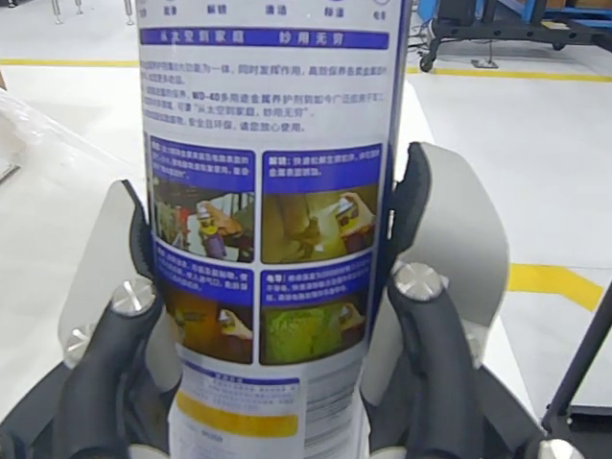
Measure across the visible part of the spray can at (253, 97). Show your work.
Physical size ≈ 5.3 cm
Endpoints: (143, 97), (400, 97)
Apparent size = 400 − 143 = 257 px
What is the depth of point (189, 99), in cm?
8.6
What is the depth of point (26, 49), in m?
2.876
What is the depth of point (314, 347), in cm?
9.9
